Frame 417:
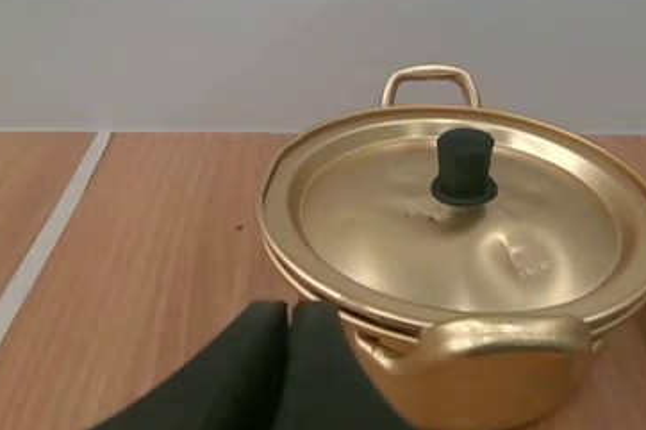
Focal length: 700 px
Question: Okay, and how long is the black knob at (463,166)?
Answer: 33 mm.

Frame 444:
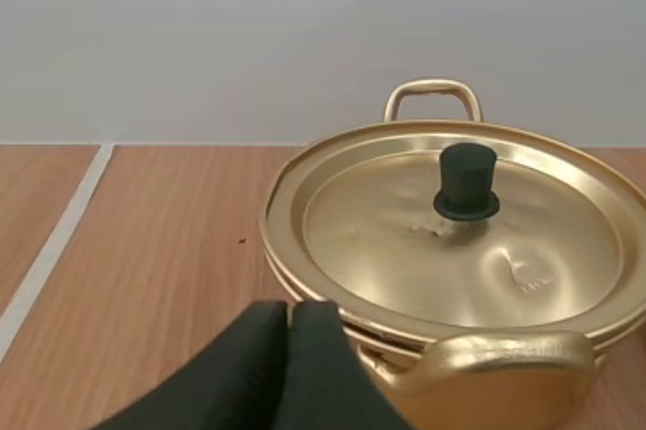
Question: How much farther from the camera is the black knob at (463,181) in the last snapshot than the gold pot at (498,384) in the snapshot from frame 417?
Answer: 53 mm.

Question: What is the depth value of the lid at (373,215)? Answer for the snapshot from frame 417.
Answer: 278 mm.

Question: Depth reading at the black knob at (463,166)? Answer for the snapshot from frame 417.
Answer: 276 mm.

